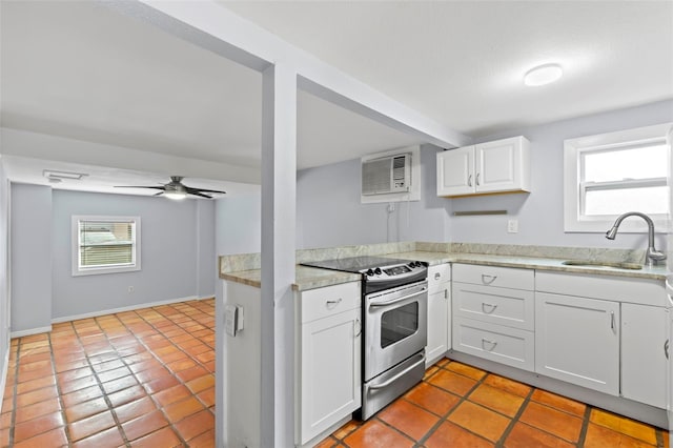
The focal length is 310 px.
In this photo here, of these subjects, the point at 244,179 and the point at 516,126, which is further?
the point at 244,179

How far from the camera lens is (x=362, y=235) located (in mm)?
4195

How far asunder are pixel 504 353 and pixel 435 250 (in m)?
1.26

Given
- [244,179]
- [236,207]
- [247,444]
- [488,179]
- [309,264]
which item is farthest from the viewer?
[236,207]

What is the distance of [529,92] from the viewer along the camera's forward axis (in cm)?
220

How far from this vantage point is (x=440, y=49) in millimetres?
1668

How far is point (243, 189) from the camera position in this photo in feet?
16.4

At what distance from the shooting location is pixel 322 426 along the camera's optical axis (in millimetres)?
1670

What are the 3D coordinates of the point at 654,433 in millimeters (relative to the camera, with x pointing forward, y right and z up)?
(1811, 1873, -1235)

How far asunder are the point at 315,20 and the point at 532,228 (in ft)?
8.65

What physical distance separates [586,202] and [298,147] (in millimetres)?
2887

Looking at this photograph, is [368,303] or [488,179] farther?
[488,179]

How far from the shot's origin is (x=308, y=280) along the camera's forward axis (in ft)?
5.34

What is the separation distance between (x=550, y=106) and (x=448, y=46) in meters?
1.37

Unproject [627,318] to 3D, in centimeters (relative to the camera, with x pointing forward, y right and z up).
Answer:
(193, 183, -59)

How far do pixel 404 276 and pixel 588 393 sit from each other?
148cm

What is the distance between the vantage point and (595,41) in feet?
5.19

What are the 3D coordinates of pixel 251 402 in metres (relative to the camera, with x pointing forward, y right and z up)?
(1.64, -0.45, -0.95)

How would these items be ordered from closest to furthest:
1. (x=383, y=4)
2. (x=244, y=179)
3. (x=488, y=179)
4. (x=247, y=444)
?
(x=383, y=4)
(x=247, y=444)
(x=488, y=179)
(x=244, y=179)

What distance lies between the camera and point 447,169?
315 centimetres

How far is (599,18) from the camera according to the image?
1.42 m

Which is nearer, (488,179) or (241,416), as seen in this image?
(241,416)

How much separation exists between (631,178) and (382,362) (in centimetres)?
247
